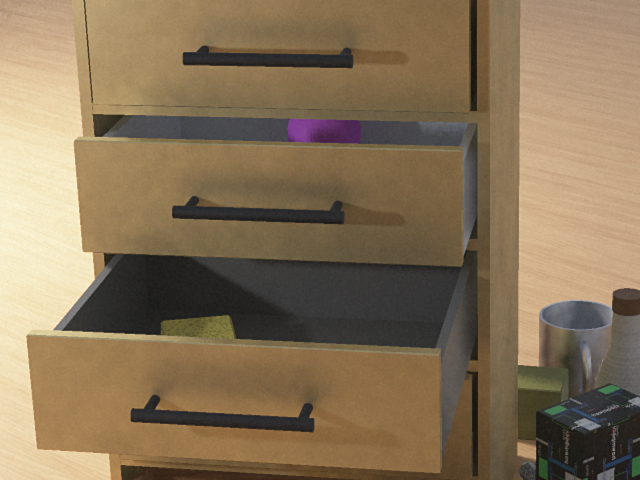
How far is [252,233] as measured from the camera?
4.975 ft

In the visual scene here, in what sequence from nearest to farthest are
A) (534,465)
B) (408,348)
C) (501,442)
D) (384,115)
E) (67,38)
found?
(408,348)
(384,115)
(501,442)
(534,465)
(67,38)

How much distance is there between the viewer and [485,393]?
1.605 meters

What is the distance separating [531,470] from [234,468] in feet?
1.137

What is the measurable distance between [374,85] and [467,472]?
36.5 cm

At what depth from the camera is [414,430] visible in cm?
138.7

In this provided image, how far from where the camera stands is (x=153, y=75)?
5.077 feet

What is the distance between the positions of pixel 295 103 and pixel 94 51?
179 mm

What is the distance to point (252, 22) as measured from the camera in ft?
4.968

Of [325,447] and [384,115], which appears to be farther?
[384,115]

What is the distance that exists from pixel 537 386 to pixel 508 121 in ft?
1.262

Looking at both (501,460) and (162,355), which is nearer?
(162,355)

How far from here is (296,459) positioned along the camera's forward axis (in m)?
1.415

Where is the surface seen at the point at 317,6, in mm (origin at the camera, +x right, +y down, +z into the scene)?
(-2, -193, 1499)

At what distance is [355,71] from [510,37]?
0.746 feet

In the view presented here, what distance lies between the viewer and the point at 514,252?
180.8 centimetres

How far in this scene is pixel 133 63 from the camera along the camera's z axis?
1547 millimetres

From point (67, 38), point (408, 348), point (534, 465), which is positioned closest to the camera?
point (408, 348)

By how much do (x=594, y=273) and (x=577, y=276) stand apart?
2.6cm

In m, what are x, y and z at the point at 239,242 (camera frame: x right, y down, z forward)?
(-0.068, 0.002, 1.522)

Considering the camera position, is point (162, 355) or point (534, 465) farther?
point (534, 465)

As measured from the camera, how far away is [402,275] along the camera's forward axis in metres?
1.662

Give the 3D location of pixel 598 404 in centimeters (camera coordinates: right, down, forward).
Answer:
(25.9, 15.3, 168.4)
